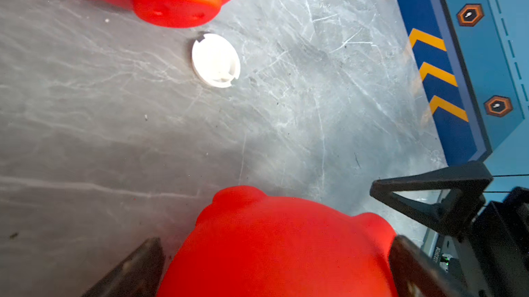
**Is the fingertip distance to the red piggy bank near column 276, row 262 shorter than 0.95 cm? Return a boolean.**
False

